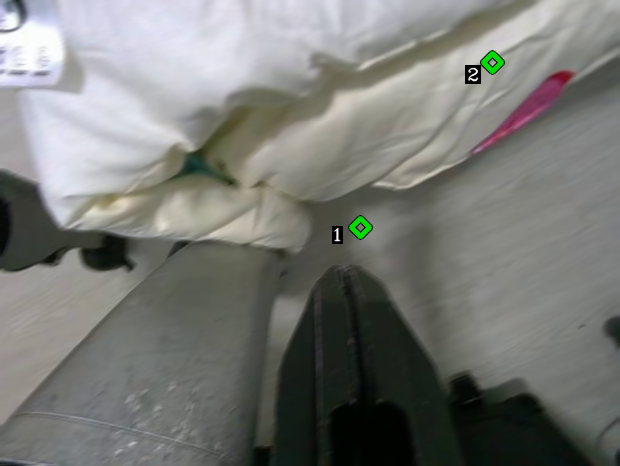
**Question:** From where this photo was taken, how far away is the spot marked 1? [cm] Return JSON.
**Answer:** {"result_cm": 63.2}

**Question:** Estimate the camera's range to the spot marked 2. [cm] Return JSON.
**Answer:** {"result_cm": 19.3}

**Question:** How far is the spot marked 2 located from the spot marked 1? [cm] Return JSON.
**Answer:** {"result_cm": 44.5}

